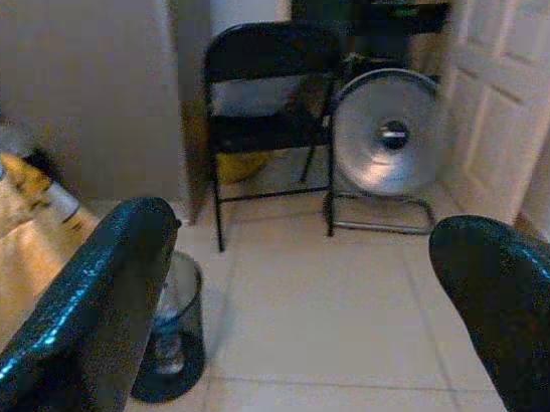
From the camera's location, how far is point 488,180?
4.251 feet

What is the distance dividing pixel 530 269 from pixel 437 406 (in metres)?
0.929

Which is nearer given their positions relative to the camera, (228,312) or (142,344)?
(142,344)

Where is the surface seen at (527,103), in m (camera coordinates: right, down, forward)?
(0.682, -0.279, 1.095)

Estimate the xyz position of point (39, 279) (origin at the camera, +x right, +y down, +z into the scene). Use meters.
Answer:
(-0.364, 0.114, 0.634)

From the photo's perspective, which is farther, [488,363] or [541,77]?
[541,77]

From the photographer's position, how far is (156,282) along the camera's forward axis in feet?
0.308

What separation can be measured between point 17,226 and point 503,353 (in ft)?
2.246

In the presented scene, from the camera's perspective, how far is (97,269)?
6.9 cm

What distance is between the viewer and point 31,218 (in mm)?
638

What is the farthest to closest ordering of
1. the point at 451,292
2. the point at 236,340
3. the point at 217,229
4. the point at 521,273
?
1. the point at 217,229
2. the point at 236,340
3. the point at 451,292
4. the point at 521,273

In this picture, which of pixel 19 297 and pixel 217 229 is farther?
pixel 217 229

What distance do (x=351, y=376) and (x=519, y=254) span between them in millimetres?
923

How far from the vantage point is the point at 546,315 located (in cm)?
7.0

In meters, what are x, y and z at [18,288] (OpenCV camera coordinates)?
(-0.375, 0.121, 0.601)

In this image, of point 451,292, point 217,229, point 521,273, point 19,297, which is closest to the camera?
point 521,273

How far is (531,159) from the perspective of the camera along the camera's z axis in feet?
3.591

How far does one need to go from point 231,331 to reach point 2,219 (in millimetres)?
589

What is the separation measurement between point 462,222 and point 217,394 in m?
0.910

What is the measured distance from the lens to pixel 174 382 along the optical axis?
2.925 ft

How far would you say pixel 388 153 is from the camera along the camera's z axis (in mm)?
1286

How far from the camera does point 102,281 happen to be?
0.068 meters
